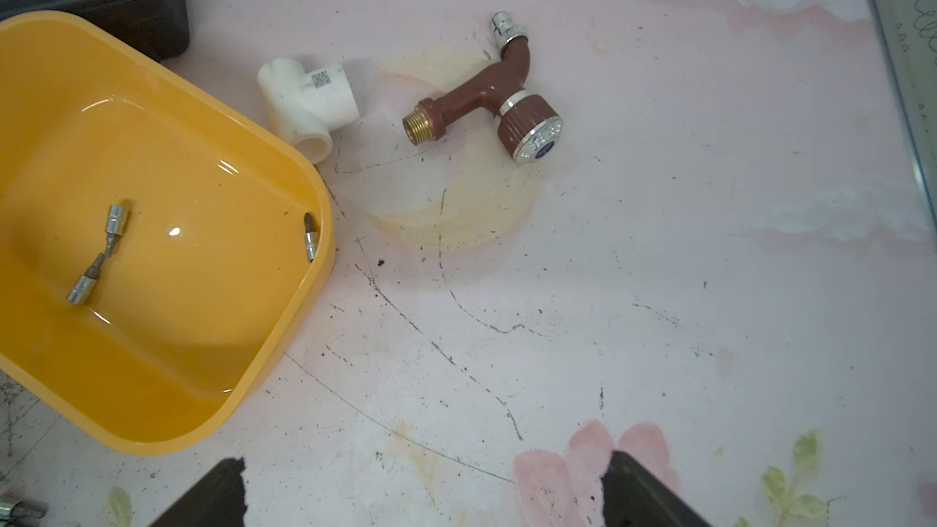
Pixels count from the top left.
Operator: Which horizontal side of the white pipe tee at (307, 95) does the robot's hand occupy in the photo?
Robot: right
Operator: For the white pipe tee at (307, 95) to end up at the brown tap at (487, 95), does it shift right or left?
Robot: right
